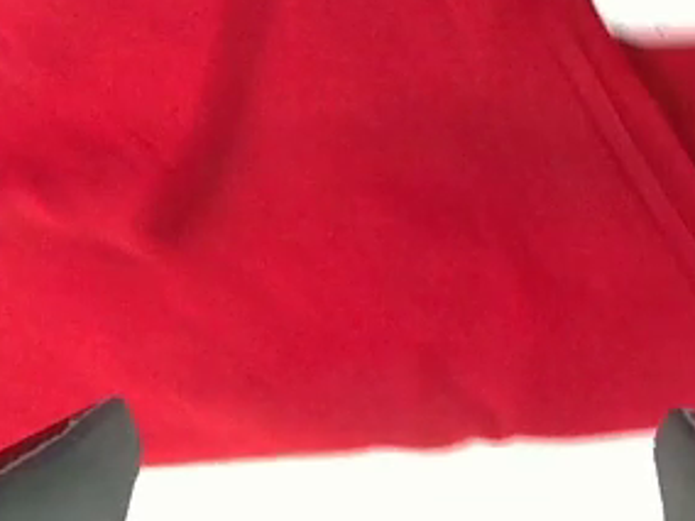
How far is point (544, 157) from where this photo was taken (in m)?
0.239

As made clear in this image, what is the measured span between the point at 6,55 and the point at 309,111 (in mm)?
88

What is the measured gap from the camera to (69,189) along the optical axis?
11.13 inches

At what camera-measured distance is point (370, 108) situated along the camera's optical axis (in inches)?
9.83

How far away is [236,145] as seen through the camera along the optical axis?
0.264 metres

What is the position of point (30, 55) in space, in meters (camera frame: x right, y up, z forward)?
(-0.086, 0.056, 0.274)

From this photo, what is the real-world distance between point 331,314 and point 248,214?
0.117 ft

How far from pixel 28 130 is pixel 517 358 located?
151mm

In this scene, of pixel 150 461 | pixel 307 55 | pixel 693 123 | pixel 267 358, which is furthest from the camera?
pixel 150 461

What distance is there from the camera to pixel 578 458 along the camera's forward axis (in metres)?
0.260

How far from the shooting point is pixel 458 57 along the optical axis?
23.9 cm

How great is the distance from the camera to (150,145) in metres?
0.272

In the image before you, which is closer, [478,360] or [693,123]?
[693,123]

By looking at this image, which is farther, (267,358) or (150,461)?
(150,461)

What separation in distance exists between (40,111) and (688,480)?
8.39 inches

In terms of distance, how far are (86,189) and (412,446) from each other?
11.8cm

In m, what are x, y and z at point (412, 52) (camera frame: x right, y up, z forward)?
(0.016, 0.052, 0.242)

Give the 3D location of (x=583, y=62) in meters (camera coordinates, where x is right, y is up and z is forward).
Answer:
(0.057, 0.048, 0.230)

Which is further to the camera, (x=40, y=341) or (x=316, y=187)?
(x=40, y=341)

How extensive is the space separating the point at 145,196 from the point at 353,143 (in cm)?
6.4

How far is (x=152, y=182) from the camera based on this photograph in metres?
0.275

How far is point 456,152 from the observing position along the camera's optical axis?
246 millimetres

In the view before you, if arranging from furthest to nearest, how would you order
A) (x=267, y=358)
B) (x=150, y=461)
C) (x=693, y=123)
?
(x=150, y=461), (x=267, y=358), (x=693, y=123)
